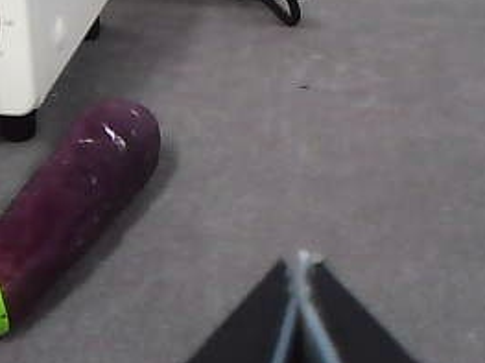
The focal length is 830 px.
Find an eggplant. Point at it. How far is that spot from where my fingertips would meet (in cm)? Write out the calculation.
Where the fingertips would meet: pixel (305, 279), depth ≈ 13.4 cm
Eggplant: pixel (104, 159), depth ≈ 37.8 cm
Ahead = object depth - fingertip depth = 37.8 - 13.4 = 24.4 cm
Right of the fingertips ≈ -9.2 cm
Down from the fingertips ≈ -0.8 cm
Distance = √(ahead² + right² + down²) = √(24.4² + (-9.2)² + (-0.8)²) = 26.1 cm
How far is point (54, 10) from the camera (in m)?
0.441
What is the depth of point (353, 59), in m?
0.593
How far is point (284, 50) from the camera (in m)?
0.595
